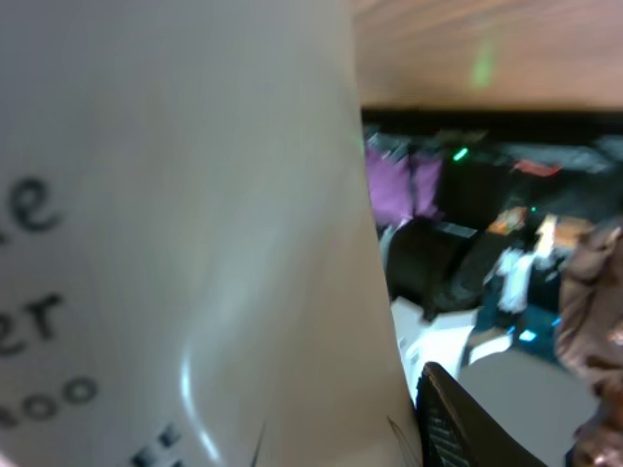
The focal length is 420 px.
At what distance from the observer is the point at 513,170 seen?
0.349m

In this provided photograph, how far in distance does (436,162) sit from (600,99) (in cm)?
13.1

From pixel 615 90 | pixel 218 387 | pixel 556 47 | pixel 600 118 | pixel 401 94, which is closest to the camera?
pixel 218 387

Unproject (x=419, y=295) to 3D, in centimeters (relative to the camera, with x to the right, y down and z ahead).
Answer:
(8.9, 5.0, 34.0)

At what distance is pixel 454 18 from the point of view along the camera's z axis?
0.193 metres

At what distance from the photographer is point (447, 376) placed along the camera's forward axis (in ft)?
0.265

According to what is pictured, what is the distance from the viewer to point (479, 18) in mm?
187

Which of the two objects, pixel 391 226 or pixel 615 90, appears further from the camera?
pixel 391 226

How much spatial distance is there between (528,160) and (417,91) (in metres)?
0.107

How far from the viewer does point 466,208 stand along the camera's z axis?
349mm

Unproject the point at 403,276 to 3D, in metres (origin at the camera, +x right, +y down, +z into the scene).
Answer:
(0.074, 0.035, 0.338)

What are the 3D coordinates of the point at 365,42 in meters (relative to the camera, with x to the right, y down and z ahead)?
(0.033, -0.116, 0.252)

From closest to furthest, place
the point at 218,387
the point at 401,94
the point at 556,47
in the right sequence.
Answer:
1. the point at 218,387
2. the point at 556,47
3. the point at 401,94

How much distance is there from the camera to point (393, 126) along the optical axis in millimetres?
380

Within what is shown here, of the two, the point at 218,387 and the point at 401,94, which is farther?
the point at 401,94

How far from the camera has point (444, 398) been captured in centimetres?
7.2

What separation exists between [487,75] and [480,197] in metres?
0.121

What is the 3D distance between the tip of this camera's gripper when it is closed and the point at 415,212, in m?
0.278

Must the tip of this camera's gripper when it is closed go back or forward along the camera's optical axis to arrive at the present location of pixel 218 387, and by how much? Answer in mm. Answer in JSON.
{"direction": "back", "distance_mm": 27}

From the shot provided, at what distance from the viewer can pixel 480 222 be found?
1.145ft

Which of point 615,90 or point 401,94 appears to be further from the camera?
point 401,94

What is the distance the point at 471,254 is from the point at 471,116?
4.45 inches

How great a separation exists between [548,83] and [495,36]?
0.065m

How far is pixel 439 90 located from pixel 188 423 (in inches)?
11.82

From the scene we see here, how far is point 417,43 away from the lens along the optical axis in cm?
23.4

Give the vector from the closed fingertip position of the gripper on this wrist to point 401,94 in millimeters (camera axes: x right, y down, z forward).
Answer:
(70, -150, 248)
